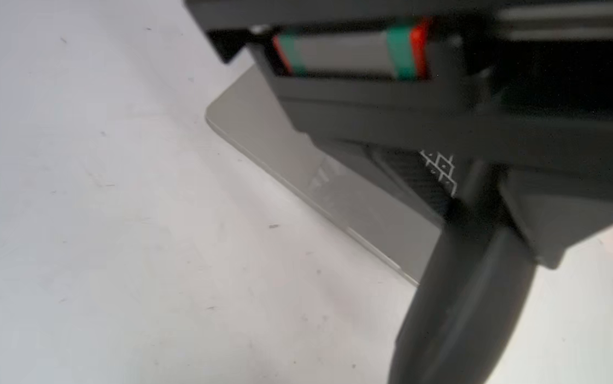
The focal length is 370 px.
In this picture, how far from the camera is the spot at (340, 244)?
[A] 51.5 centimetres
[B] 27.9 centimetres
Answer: [B]
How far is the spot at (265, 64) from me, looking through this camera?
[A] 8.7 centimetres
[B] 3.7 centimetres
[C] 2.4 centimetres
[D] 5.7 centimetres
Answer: [A]
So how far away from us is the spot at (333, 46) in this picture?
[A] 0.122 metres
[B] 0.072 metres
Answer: [B]
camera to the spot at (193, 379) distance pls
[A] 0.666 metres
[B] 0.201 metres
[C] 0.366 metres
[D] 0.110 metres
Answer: [B]
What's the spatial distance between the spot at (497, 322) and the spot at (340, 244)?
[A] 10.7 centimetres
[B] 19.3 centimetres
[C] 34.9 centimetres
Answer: [B]
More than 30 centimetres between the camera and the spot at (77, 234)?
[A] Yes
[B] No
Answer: [B]
